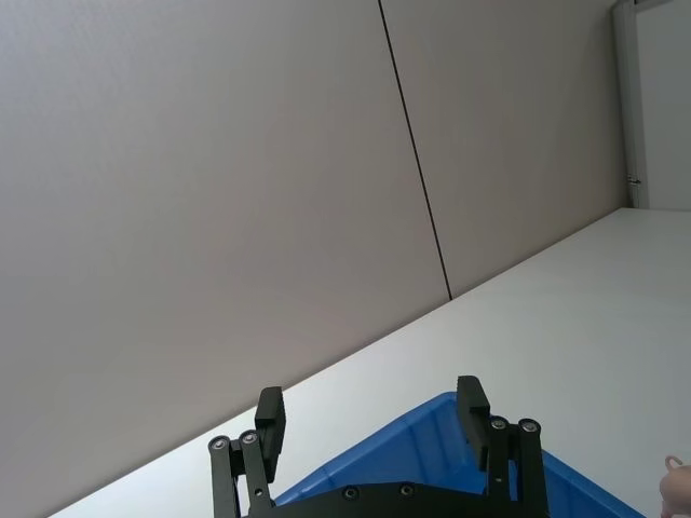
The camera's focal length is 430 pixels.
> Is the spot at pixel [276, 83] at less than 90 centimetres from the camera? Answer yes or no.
yes
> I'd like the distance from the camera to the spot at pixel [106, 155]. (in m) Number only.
0.43
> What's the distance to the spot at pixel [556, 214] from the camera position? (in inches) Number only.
29
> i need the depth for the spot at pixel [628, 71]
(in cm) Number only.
69
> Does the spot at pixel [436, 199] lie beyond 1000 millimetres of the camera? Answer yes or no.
no
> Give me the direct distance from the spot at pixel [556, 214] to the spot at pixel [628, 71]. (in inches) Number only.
10
